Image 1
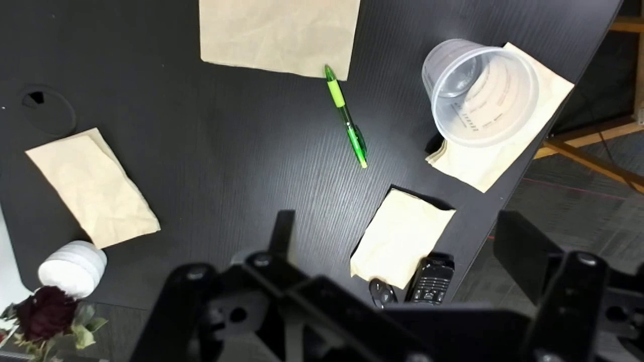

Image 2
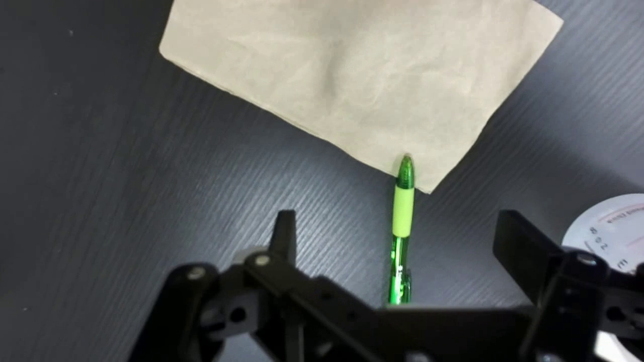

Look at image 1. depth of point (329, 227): 0.544 meters
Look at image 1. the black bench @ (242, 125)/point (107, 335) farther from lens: Point (107, 335)
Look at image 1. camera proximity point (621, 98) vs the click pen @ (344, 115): The click pen @ (344, 115)
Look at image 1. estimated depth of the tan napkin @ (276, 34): 0.407 meters
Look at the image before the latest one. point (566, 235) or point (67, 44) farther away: Point (566, 235)
